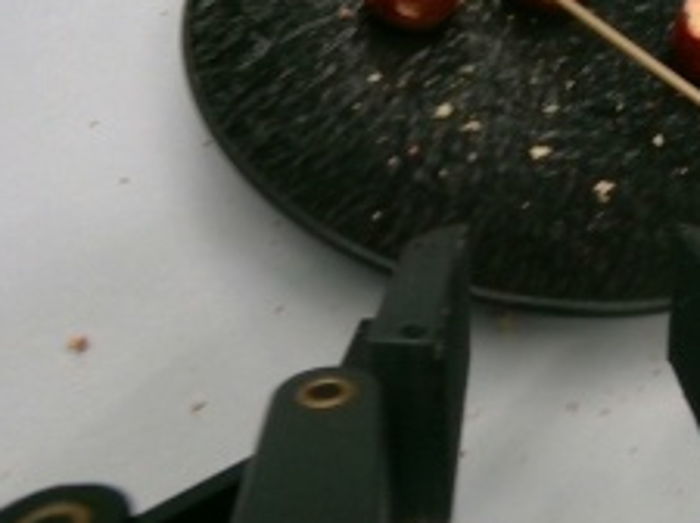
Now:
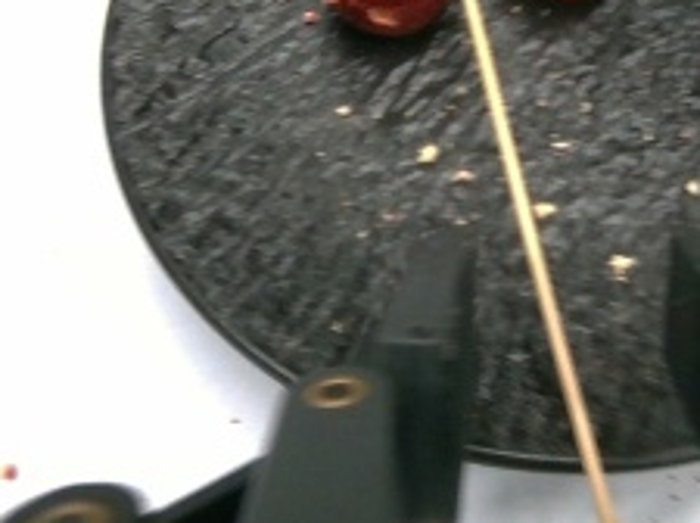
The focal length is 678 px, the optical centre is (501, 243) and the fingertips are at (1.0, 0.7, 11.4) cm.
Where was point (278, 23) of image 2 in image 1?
[320, 16]
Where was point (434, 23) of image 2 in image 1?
[445, 22]
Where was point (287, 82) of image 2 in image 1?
[329, 55]
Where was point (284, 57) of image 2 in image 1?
[327, 38]
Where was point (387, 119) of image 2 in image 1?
[409, 87]
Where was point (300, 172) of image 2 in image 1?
[341, 115]
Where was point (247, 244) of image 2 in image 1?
[300, 157]
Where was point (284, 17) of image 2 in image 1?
[325, 12]
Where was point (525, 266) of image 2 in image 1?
[525, 188]
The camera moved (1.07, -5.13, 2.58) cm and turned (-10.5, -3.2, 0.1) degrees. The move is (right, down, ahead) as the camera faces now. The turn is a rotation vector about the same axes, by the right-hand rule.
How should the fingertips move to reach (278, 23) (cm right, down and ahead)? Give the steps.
Same point in image 1: (320, 16)
Lens distortion: small
With the camera's turn undone = (320, 16) rotated by (10.5, 3.2, -0.1) degrees = (346, -128)
Shift in y = -128 - 23 = -151 px
Pixels from centre = -128 - 243 = -371 px
Depth = (focal length * move down - pixels from centre * move ahead) / shift = (678 * (-5.13) - (-371) * 2.58) / (-151) = (-3478.14 - (-957.18)) / (-151) = -2520.96 / (-151) = 16.7 cm
Right of the camera = (x - centre x) * depth / focal length = (278 - 501) * 16.7 / 678 = -5.5 cm
Down from the camera = (y - centre y) * depth / focal length = (23 - 243) * 16.7 / 678 = -5.4 cm
Offset = (right, down, depth) - fingertips = (-5.5, -5.4, 16.7) - (1.0, 0.7, 11.4) = (-6.5, -6.1, 5.3) cm
Between the fingers? no
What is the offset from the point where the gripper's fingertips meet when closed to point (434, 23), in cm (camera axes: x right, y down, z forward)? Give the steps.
Same point in image 1: (445, 22)
Lens distortion: small
With the camera's turn undone = (445, 22) rotated by (10.5, 3.2, -0.1) degrees = (480, -125)
Shift in y = -125 - 23 = -148 px
Pixels from centre = -125 - 243 = -368 px
Depth = (focal length * move down - pixels from centre * move ahead) / shift = (678 * (-5.13) - (-368) * 2.58) / (-148) = (-3478.14 - (-949.44)) / (-148) = -2528.7 / (-148) = 17.1 cm
Right of the camera = (x - centre x) * depth / focal length = (434 - 501) * 17.1 / 678 = -1.7 cm
Down from the camera = (y - centre y) * depth / focal length = (23 - 243) * 17.1 / 678 = -5.5 cm
Offset = (right, down, depth) - fingertips = (-1.7, -5.5, 17.1) - (1.0, 0.7, 11.4) = (-2.7, -6.2, 5.7) cm
Between the fingers? no
